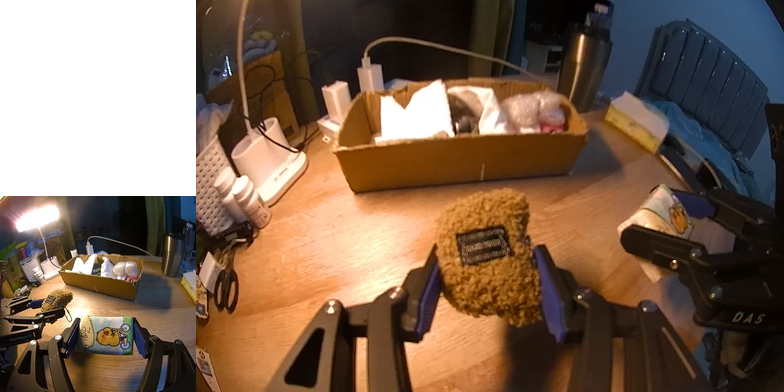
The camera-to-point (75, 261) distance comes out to 36 centimetres.
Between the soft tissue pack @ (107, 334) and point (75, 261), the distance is 34 centimetres.
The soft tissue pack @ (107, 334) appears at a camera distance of 9 centimetres.
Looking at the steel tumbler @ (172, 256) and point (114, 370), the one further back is the steel tumbler @ (172, 256).
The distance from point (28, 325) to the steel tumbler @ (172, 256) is 39 centimetres.
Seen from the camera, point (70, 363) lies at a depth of 14 centimetres.
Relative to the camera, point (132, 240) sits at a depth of 73 centimetres.
